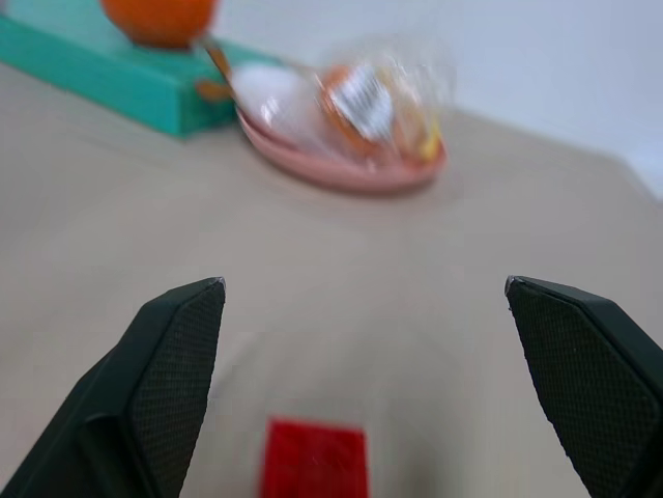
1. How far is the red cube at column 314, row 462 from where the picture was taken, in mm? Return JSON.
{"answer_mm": 117}
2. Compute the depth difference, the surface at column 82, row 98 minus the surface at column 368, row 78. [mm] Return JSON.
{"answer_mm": 47}
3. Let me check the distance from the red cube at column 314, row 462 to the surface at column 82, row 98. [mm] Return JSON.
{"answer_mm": 370}
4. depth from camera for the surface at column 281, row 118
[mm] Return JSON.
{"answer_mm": 304}
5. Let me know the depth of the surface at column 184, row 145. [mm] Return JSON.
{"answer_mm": 318}
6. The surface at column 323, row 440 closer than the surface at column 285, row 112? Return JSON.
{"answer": true}
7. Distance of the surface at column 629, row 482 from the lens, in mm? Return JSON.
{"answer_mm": 63}
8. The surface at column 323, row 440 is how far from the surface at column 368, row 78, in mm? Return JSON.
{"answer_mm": 264}
